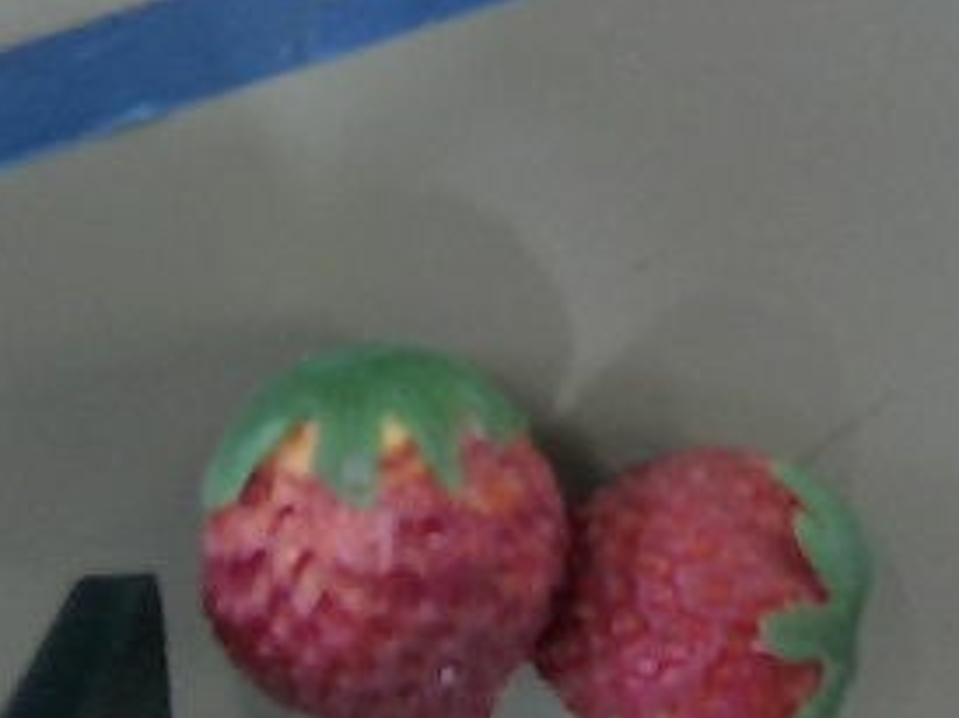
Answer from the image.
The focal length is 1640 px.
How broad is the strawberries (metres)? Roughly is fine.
0.03 m
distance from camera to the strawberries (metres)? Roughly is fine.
0.13 m
